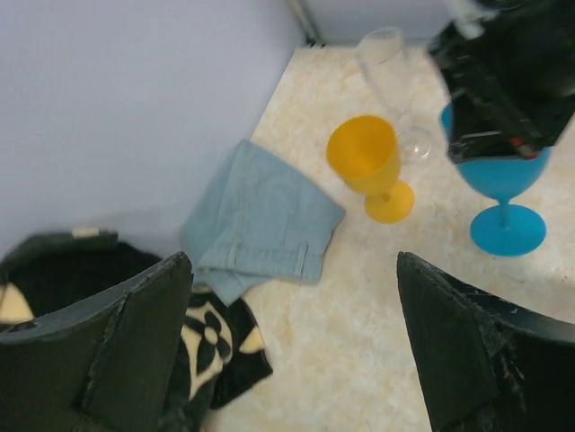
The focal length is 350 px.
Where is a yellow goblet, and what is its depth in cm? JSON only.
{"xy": [364, 157], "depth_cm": 47.5}
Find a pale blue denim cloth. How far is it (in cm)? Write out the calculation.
Position in the image: (262, 224)
Endpoints: (221, 299), (301, 174)
Apparent size = √((301 - 221)² + (299 - 174)²) = 148 px
Actual size ≈ 24.9 cm
Distance = focal length × actual size / apparent size = 350 × 24.9 / 148 = 58.9 cm
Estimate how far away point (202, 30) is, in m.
0.590
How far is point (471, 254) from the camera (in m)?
0.461
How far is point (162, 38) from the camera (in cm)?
53.8
